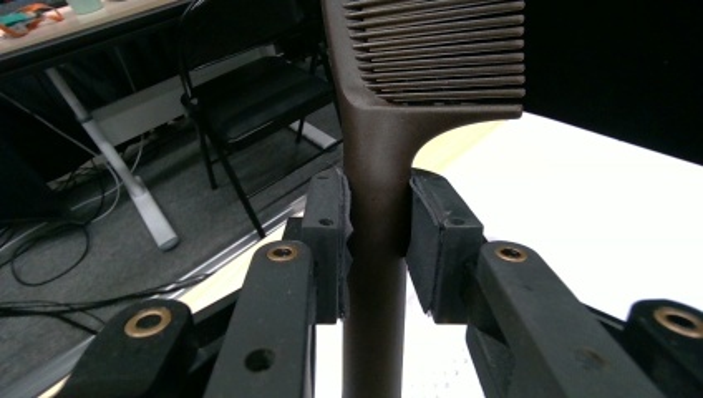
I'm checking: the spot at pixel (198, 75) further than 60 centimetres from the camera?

Yes

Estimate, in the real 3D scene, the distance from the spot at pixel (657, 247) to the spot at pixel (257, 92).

Close to 105.5 centimetres.

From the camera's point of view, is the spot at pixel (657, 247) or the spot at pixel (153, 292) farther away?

The spot at pixel (153, 292), I'd say.

